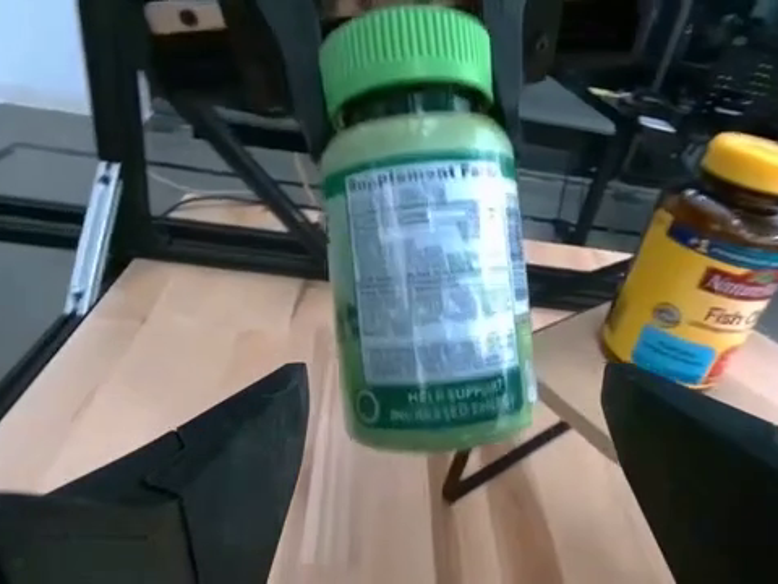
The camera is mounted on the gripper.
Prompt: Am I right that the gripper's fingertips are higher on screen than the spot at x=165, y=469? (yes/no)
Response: yes

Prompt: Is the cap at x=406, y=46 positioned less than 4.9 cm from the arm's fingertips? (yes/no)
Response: no

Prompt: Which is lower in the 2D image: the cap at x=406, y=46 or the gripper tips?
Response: the gripper tips

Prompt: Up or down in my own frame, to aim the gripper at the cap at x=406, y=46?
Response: up

